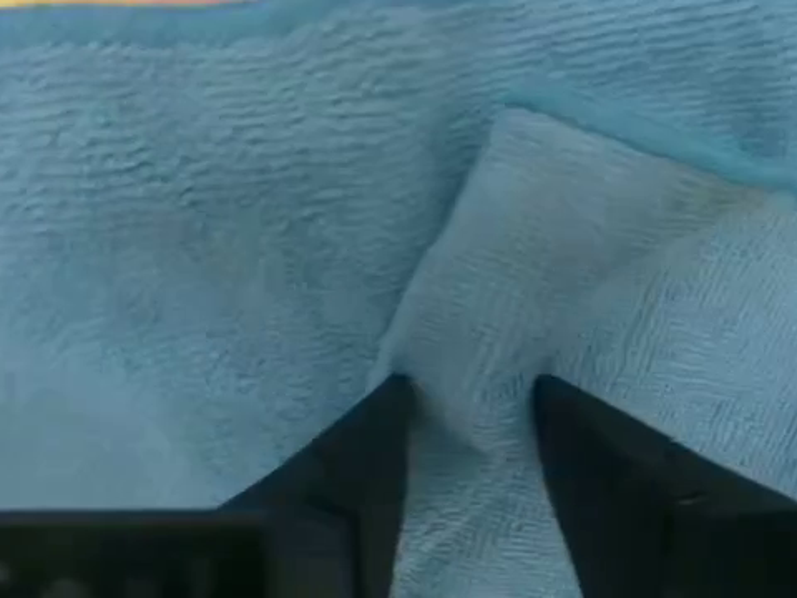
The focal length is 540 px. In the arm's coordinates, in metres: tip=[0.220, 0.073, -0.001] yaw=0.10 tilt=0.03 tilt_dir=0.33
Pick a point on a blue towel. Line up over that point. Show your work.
Blue towel: at (469, 316)
Spot straight below the gripper: (471, 392)
Error right in the picture ≈ -0.001 m
Error up in the picture ≈ 0.017 m
Picture right, in the arm's axes = (cos(yaw), sin(yaw)) = (cos(0.10), sin(0.10)) = (0.995, 0.100)
Picture up, in the arm's axes = (-sin(yaw), cos(yaw)) = (-0.100, 0.995)
Move = error right × picture right + error up × picture up = -0.001 × (0.995, 0.100) + 0.017 × (-0.100, 0.995) = (-0.003, 0.017) m
Target = tip + move = (0.220, 0.073) + (-0.003, 0.017) = (0.217, 0.090) m
Distance to move = √((-0.003)² + 0.017²) = 0.017 m
Lined up before moving (within 0.02 m)? 0.017 < 0.02, so yes
